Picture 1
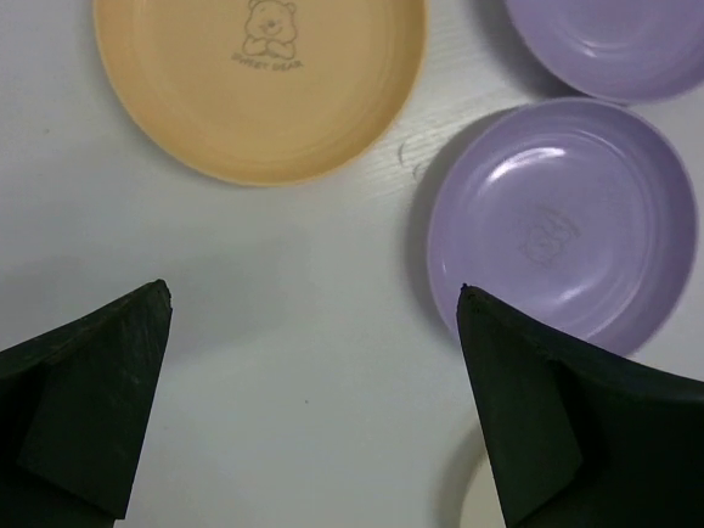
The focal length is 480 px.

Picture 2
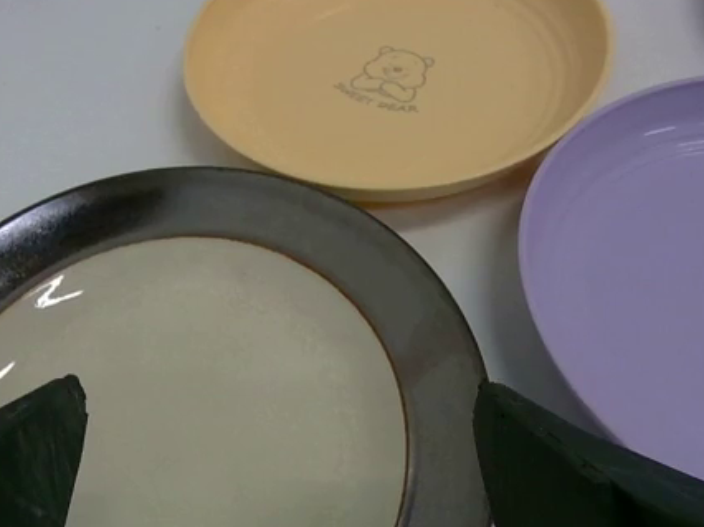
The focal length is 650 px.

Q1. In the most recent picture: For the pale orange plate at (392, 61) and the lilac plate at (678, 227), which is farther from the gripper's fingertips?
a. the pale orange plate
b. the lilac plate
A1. a. the pale orange plate

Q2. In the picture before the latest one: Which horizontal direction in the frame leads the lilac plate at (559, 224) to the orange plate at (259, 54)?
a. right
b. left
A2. b. left

